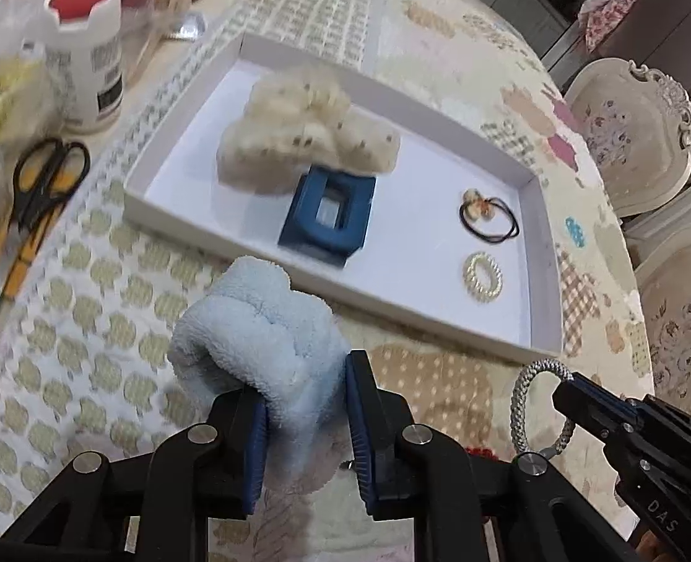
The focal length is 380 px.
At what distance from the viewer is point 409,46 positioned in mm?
448

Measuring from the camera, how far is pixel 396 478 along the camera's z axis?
0.07m

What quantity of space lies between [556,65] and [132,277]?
97.93 inches

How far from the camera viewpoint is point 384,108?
1.113 ft

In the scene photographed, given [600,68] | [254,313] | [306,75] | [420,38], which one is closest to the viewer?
[254,313]

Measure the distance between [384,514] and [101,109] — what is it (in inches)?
11.34

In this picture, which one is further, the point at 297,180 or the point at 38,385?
the point at 297,180

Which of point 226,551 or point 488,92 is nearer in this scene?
point 226,551

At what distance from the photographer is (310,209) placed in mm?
231

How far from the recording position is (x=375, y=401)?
95 mm

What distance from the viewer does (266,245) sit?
0.24 metres

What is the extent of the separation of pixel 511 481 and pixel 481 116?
0.47 meters

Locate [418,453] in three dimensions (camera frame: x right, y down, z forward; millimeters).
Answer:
(16, 37, 75)

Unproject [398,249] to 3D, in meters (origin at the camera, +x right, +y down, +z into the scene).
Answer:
(0.040, -0.024, 0.285)

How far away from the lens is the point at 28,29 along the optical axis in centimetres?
14.1

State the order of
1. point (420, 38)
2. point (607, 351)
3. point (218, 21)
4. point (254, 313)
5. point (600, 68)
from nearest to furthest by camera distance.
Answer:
point (254, 313) → point (218, 21) → point (607, 351) → point (420, 38) → point (600, 68)

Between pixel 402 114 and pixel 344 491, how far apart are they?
0.32 m

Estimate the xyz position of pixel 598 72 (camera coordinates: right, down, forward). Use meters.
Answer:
(0.762, -0.592, 0.811)

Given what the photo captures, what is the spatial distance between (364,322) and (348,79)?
0.22m

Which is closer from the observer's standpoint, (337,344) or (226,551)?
(337,344)

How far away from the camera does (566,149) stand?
52.7 cm

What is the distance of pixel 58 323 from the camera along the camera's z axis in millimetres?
169

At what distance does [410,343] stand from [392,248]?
0.07 meters
